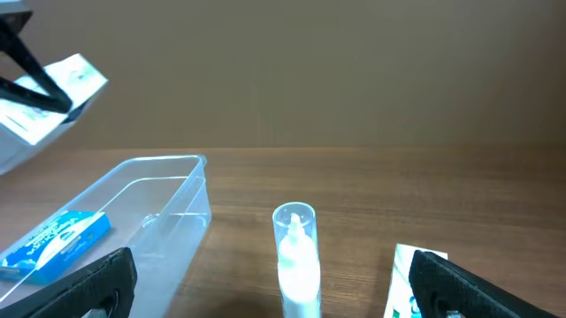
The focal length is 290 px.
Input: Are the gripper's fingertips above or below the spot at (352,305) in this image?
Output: above
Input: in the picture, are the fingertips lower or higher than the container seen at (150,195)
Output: lower
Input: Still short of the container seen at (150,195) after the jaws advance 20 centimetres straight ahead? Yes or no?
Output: yes
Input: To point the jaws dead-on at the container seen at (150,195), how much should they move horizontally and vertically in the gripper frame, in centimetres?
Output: 19.6 centimetres left; 15.8 centimetres down
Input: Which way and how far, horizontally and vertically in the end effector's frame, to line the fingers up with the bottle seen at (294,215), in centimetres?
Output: 0.8 centimetres right; 3.6 centimetres down
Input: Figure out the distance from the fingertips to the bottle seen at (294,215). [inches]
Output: 3.3 inches
